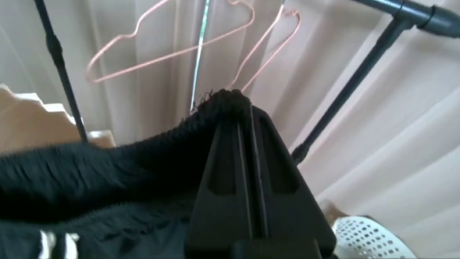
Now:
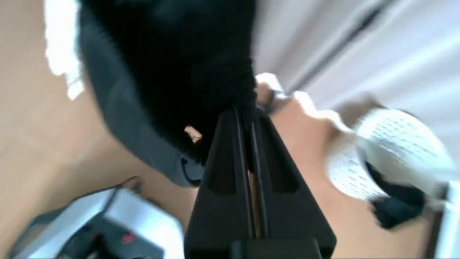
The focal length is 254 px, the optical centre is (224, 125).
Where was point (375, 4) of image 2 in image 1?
[308, 134]
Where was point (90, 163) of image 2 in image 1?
out of view
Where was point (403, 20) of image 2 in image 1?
[335, 143]
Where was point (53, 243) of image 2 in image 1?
out of view
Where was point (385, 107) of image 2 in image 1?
[348, 215]
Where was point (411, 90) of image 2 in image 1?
[362, 198]
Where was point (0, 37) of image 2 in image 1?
out of view
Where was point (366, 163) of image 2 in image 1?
out of view
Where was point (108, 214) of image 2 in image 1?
out of view
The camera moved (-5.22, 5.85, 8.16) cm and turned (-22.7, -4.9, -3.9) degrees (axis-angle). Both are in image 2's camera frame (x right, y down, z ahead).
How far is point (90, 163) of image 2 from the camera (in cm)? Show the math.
In image 1: out of view, so can't triangulate
Depth by eye ≈ 112.8 cm
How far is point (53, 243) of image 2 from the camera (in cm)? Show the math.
In image 1: out of view, so can't triangulate
Depth by eye ≈ 81.1 cm
